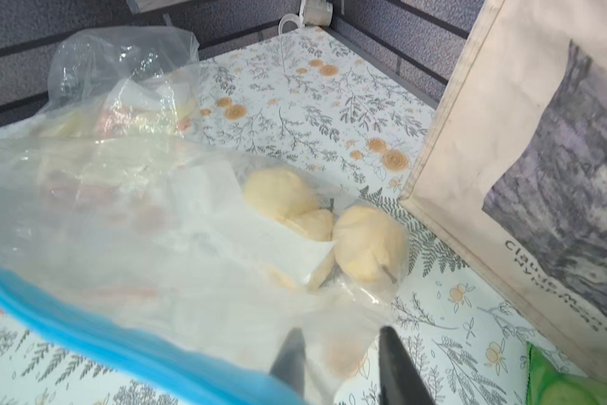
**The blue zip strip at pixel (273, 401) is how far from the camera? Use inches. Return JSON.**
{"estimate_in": 2.6}

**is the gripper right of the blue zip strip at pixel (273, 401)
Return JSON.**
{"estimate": true}

